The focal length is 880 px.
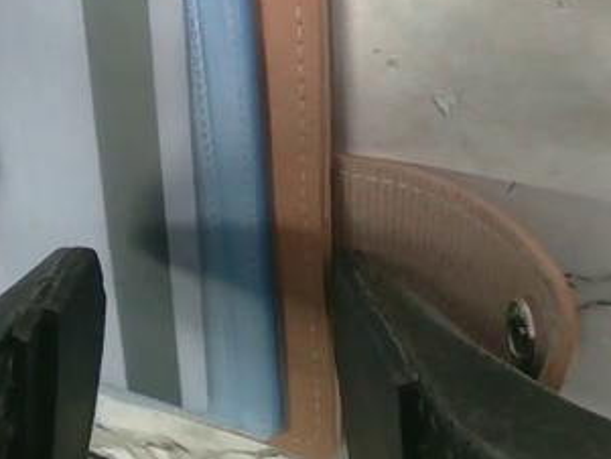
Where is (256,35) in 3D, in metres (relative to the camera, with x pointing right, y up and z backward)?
(-0.008, 0.030, -0.135)

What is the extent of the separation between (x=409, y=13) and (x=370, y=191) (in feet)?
0.099

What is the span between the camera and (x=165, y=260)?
0.531 feet

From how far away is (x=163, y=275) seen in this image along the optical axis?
0.164 metres

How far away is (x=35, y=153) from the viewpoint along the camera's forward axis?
16.2cm

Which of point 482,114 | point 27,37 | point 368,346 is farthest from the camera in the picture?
point 27,37

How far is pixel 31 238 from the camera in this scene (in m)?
0.174

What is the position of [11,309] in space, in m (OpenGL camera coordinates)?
(-0.038, -0.010, -0.111)

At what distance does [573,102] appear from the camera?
4.85 inches

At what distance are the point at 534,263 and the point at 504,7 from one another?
39 mm

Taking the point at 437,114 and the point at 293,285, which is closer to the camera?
the point at 437,114

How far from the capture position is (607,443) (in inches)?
2.93

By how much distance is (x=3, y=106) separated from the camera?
0.527 ft

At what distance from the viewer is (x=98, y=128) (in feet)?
0.504

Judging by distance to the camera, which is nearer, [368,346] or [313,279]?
[368,346]

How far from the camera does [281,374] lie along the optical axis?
16.6 centimetres

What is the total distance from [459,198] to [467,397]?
5.5 cm

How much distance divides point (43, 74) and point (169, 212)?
0.033 m

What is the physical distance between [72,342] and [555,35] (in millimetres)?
78

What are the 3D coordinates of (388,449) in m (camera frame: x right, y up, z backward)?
(0.008, -0.022, -0.091)

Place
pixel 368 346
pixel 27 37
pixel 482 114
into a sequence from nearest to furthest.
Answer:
pixel 368 346, pixel 482 114, pixel 27 37

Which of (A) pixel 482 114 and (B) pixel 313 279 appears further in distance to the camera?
(B) pixel 313 279

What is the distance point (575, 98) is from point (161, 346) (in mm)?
92
